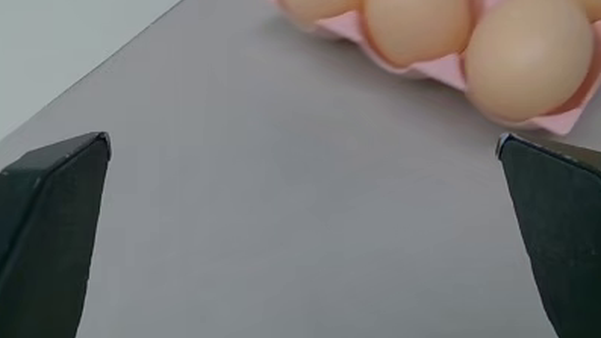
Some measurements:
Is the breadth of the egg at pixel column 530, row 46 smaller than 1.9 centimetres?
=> No
